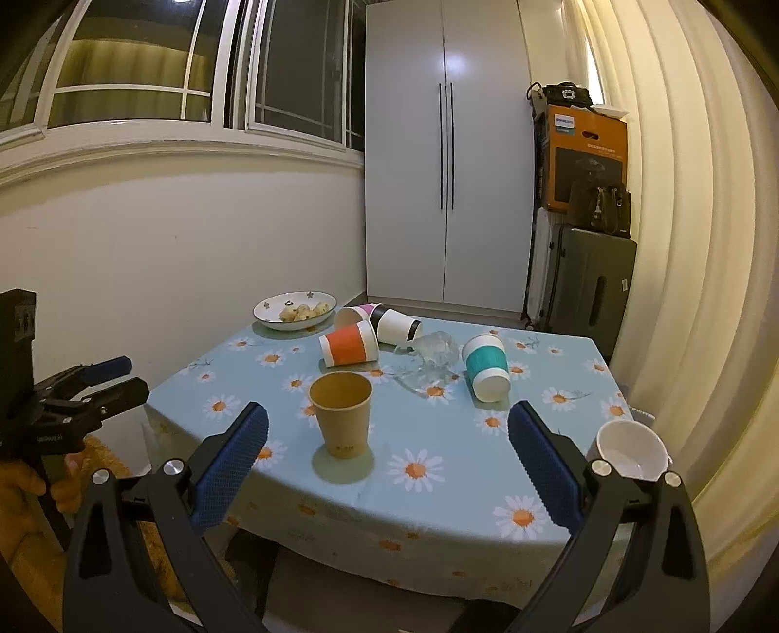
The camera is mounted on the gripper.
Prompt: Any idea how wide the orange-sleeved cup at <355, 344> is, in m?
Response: Best guess: 0.063 m.

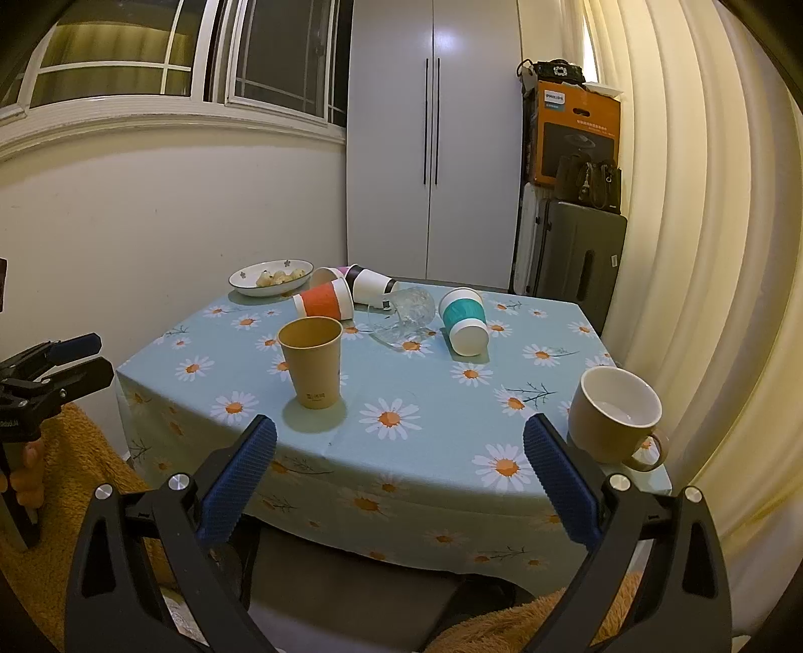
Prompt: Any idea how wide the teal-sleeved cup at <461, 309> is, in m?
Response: Best guess: 0.060 m.

